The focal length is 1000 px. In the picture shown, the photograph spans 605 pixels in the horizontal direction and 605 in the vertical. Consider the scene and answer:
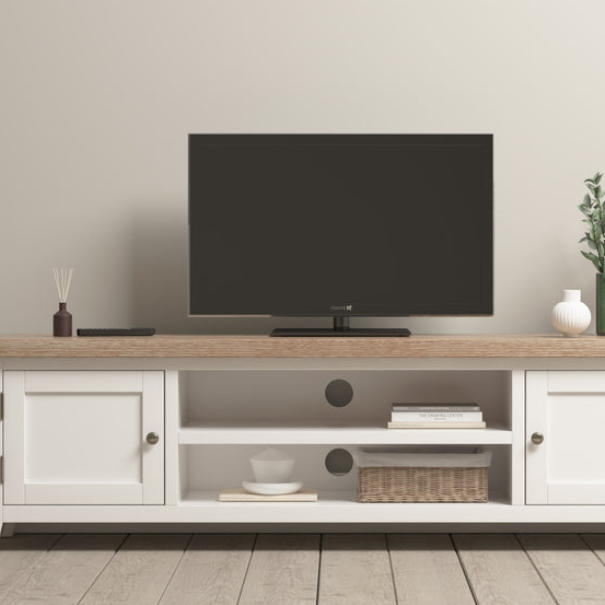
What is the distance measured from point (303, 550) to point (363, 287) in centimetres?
80

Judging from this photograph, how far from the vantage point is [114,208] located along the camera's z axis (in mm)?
3261

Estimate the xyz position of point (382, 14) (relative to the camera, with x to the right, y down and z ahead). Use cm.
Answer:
(26, -93, 321)

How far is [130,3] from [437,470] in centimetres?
177

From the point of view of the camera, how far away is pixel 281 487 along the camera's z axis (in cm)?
293

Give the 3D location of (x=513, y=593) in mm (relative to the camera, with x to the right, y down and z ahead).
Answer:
(529, 730, 2470)

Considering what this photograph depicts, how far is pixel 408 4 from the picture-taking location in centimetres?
320

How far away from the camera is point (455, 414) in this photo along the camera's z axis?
2.90m

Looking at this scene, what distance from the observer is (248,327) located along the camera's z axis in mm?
3233

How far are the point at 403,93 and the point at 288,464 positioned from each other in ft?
4.05

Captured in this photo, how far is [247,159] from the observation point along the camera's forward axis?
9.93 feet

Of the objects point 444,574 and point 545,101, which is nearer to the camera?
point 444,574

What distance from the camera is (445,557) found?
112 inches

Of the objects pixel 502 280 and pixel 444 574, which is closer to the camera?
pixel 444 574

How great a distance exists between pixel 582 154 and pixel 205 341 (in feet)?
4.46

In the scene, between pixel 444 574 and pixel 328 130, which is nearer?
pixel 444 574

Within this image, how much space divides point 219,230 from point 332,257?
35 centimetres

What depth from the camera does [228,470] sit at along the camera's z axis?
10.5ft

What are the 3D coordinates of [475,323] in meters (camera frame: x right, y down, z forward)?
(0.56, 0.07, 3.21)

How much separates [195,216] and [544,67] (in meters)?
1.22

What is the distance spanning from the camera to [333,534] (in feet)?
10.3
